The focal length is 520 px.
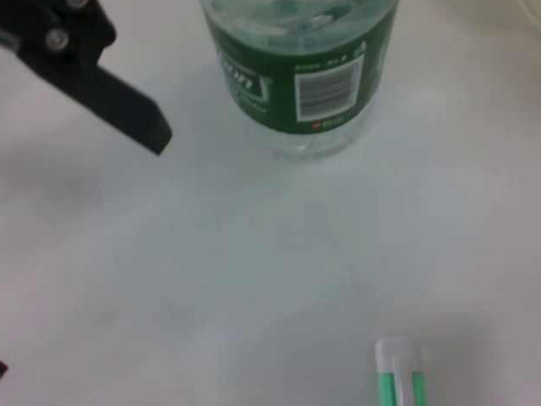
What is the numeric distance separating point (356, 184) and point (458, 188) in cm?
4.0

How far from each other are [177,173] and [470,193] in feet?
0.388

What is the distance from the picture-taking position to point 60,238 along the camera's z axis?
21.3 cm

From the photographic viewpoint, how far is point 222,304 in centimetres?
19.9

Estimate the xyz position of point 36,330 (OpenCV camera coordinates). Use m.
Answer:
(-0.090, 0.049, 0.203)

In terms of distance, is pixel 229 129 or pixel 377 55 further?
pixel 229 129

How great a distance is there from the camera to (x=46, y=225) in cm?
21.5

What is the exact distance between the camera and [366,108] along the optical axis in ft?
0.617

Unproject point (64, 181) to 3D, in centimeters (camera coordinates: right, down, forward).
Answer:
(-8.6, -0.9, 22.0)

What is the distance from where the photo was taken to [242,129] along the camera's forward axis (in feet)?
0.723

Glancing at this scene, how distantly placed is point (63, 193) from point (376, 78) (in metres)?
0.135

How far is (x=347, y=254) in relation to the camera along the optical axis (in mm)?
202

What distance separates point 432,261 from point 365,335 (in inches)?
1.50

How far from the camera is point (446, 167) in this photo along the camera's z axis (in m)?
0.209

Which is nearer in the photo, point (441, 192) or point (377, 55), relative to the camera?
point (377, 55)

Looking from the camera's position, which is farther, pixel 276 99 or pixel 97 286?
pixel 97 286

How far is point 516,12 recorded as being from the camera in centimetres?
22.7

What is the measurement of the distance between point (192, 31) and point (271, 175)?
0.257ft

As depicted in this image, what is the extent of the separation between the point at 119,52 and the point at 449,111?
0.146 m

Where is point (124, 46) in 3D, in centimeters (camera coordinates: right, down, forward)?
(-6.6, -7.1, 23.7)

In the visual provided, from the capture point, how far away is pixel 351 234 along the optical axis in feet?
0.668
